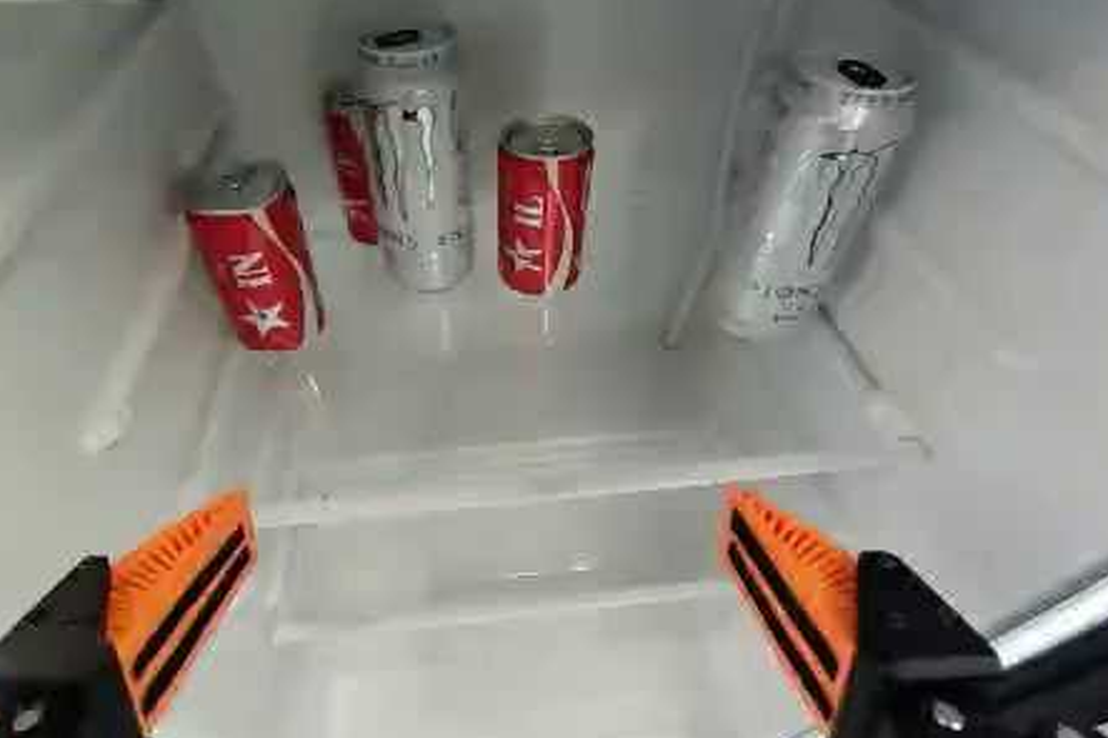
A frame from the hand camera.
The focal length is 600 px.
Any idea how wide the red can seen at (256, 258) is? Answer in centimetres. 5.6 centimeters
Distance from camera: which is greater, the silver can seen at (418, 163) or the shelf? the shelf
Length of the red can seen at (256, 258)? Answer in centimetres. 10.9 centimeters
